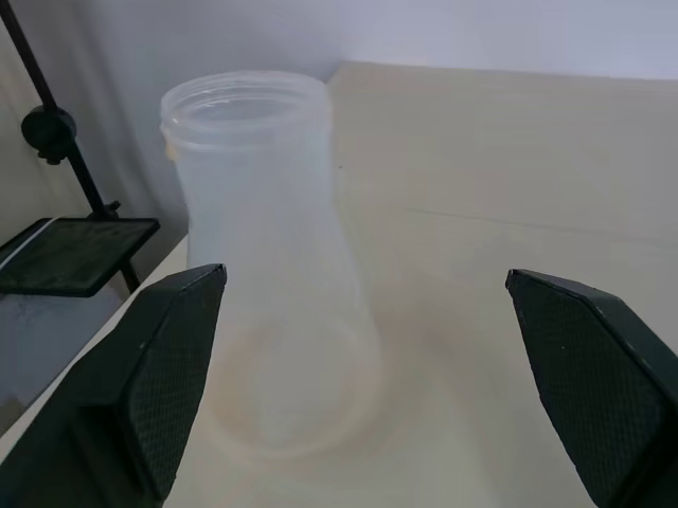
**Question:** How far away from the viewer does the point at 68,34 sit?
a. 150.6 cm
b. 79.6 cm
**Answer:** b. 79.6 cm

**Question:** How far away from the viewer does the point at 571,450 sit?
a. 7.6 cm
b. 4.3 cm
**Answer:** a. 7.6 cm

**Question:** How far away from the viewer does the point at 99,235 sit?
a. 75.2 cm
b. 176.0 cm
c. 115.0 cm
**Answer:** a. 75.2 cm

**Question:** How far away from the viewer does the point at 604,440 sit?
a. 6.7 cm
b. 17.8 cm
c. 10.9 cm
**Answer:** a. 6.7 cm

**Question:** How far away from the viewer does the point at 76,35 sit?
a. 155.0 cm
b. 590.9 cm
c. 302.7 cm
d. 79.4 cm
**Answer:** d. 79.4 cm

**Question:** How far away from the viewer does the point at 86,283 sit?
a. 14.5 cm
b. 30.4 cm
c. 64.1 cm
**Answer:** c. 64.1 cm

